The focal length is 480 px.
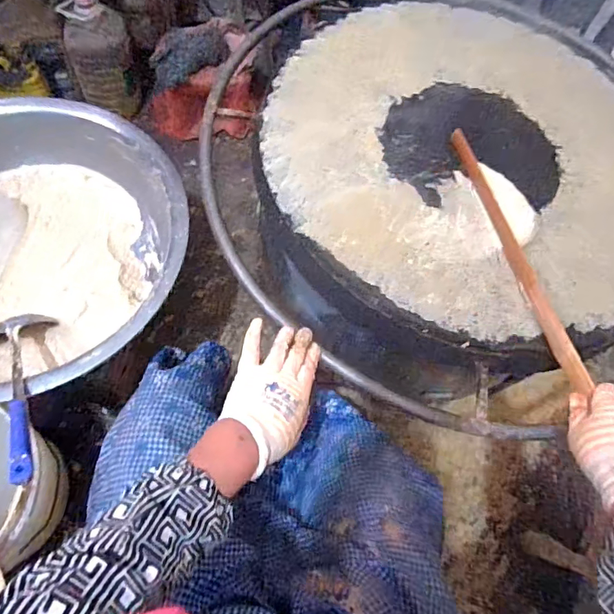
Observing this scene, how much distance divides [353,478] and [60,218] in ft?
2.23

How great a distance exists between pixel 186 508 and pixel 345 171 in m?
0.47

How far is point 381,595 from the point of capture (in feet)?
1.66

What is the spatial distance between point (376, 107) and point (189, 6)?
778 mm

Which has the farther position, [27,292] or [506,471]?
[506,471]

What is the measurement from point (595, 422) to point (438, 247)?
0.26m

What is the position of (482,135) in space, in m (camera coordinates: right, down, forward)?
(0.258, -0.255, 0.713)

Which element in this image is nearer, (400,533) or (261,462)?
(261,462)

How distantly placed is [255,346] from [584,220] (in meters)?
0.51

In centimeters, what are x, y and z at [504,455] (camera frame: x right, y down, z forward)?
(44.3, 33.1, 111.5)

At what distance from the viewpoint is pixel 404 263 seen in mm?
616

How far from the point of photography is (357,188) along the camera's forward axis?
25.59 inches

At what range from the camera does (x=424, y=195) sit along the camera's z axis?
661mm

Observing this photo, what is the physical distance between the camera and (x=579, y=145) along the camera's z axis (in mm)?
735

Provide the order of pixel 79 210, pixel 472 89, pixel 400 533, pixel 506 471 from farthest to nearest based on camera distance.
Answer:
pixel 506 471 > pixel 79 210 > pixel 472 89 > pixel 400 533

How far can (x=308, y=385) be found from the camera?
0.53 metres

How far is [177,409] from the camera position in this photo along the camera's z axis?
0.55 metres

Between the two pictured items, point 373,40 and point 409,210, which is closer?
point 409,210

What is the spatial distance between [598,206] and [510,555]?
0.72 meters

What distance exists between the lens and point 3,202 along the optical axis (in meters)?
0.82

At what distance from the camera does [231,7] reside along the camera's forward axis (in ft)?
4.01

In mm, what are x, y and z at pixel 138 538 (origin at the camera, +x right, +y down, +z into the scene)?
(-124, 169, 350)

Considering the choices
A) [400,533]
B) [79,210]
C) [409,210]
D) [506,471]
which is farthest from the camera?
[506,471]
